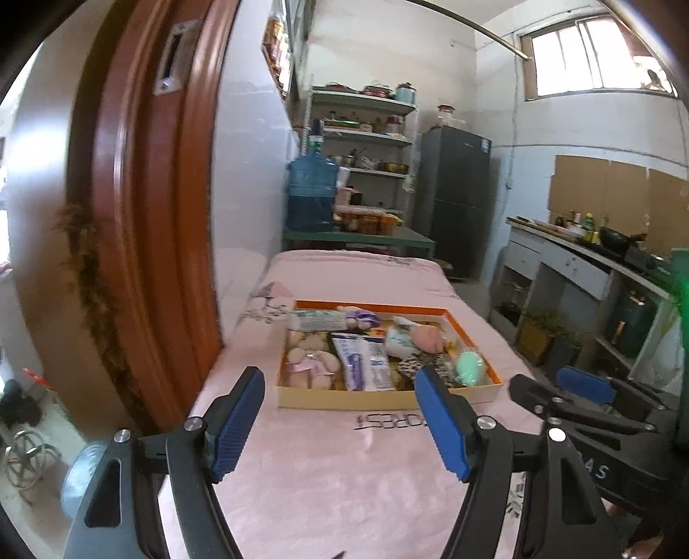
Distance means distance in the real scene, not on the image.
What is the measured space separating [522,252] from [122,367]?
1.853 m

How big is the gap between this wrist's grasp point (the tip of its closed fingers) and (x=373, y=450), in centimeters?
17.0

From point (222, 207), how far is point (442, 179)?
7.274 ft

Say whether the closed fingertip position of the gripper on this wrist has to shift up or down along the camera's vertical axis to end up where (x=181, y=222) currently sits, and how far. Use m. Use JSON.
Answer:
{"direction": "up", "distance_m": 0.120}

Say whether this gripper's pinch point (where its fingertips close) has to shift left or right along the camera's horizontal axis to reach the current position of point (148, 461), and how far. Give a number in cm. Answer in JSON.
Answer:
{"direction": "left", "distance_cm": 6.2}

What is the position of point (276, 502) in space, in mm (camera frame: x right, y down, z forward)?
(-57, 178, 178)

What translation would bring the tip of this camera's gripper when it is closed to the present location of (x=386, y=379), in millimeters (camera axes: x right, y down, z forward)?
(58, 66, 196)

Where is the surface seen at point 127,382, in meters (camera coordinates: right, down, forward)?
(-0.351, 0.133, 0.312)

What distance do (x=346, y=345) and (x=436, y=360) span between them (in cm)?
13.0

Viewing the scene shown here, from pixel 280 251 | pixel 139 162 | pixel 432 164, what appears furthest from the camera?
pixel 432 164

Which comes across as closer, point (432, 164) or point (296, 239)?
point (296, 239)

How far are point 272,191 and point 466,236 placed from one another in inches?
82.41

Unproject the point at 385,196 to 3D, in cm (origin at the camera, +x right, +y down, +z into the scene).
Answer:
(44.2, -105.3, 249.6)

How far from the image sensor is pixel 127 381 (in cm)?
31.1

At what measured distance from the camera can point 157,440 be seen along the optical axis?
0.211 ft

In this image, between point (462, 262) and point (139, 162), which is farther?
point (462, 262)

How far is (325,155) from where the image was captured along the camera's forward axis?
226.5 centimetres

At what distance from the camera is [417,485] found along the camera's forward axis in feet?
0.672

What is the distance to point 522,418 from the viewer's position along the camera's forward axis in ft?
0.913

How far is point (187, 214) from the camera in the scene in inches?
9.72

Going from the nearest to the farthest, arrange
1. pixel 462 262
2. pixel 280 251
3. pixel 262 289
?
pixel 262 289 → pixel 280 251 → pixel 462 262

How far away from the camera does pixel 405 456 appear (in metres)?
0.239

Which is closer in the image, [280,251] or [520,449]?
[520,449]

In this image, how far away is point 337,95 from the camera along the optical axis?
1831mm

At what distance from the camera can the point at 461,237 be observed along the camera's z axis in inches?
90.86

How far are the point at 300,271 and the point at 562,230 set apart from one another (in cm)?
133.3

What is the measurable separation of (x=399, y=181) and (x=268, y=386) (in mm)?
2576
